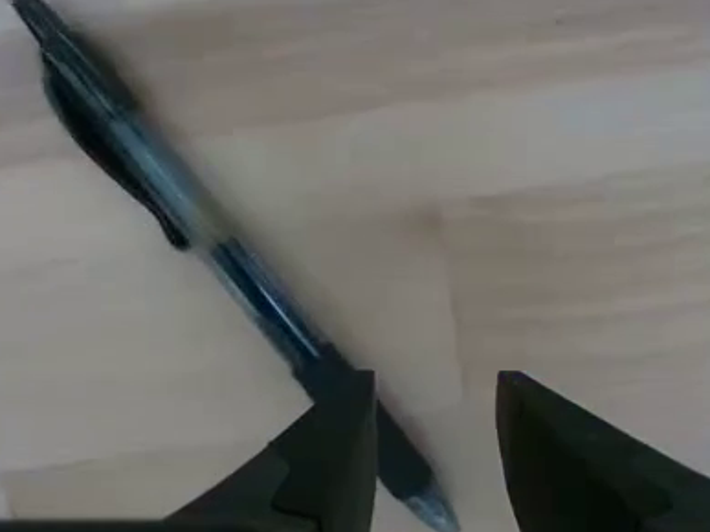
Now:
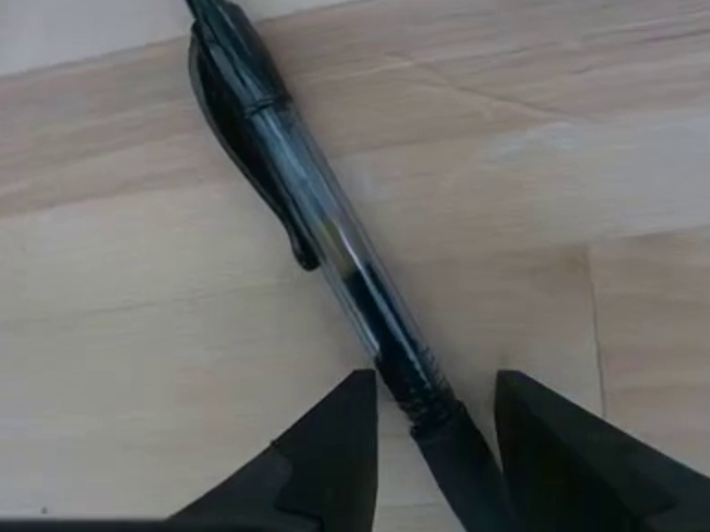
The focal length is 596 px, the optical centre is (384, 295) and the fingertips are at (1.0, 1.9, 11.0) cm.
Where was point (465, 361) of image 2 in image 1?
[335, 309]
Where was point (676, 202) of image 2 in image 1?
[511, 170]
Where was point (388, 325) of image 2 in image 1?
[262, 294]
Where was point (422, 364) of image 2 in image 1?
[297, 323]
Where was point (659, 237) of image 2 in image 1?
[503, 197]
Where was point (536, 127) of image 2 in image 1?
[386, 106]
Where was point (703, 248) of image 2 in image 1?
[542, 205]
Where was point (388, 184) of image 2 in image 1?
[249, 159]
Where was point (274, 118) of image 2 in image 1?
[127, 124]
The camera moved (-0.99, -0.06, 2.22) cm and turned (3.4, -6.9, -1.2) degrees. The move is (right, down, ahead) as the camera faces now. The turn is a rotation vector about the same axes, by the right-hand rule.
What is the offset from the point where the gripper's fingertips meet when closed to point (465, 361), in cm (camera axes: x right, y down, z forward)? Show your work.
Same point in image 1: (335, 309)
Lens distortion: small
Without the rotation = (335, 309) rotated by (-3.4, 6.9, 1.2) degrees = (406, 344)
Shift in x = 406 - 465 = -59 px
Pixels from centre = 406 - 384 = 22 px
Depth = (focal length * move right - pixels from centre * move ahead) / shift = (596 * (-0.99) - 22 * 2.22) / (-59) = (-590.04 - 48.84) / (-59) = -638.88 / (-59) = 10.8 cm
Right of the camera = (x - centre x) * depth / focal length = (465 - 384) * 10.8 / 596 = 1.5 cm
Down from the camera = (y - centre y) * depth / focal length = (361 - 295) * 10.8 / 596 = 1.2 cm
From the fingertips = (right, down, depth) - fingertips = (1.5, 1.2, 10.8) - (1.0, 1.9, 11.0) = (0.5, -0.7, -0.2) cm
Would the fingertips close on that exact spot? yes
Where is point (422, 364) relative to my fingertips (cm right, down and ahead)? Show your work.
Same point in image 1: (297, 323)
Lens distortion: small
Without the rotation = (297, 323) rotated by (-3.4, 6.9, 1.2) degrees = (368, 357)
Shift in x = 368 - 422 = -54 px
Pixels from centre = 368 - 384 = -16 px
Depth = (focal length * move right - pixels from centre * move ahead) / shift = (596 * (-0.99) - (-16) * 2.22) / (-54) = (-590.04 - (-35.52)) / (-54) = -554.52 / (-54) = 10.3 cm
Right of the camera = (x - centre x) * depth / focal length = (422 - 384) * 10.3 / 596 = 0.7 cm
Down from the camera = (y - centre y) * depth / focal length = (364 - 295) * 10.3 / 596 = 1.2 cm
From the fingertips = (right, down, depth) - fingertips = (0.7, 1.2, 10.3) - (1.0, 1.9, 11.0) = (-0.3, -0.7, -0.7) cm
Would the fingertips close on that exact spot? yes
